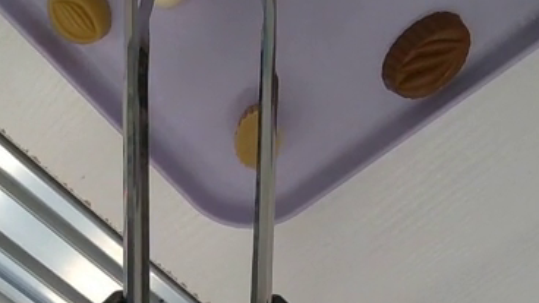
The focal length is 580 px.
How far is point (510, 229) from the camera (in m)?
0.275
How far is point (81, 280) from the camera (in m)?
0.303
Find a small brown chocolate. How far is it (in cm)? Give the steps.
Location: (428, 54)
Edges: (403, 32), (451, 80)
Span in pixels = √((451 - 403)² + (80 - 32)²) = 68 px
Physical span ≈ 2.6 cm
Depth = focal length × physical span / span in pixels = 580 × 2.6 / 68 = 22.2 cm
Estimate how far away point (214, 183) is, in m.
0.266
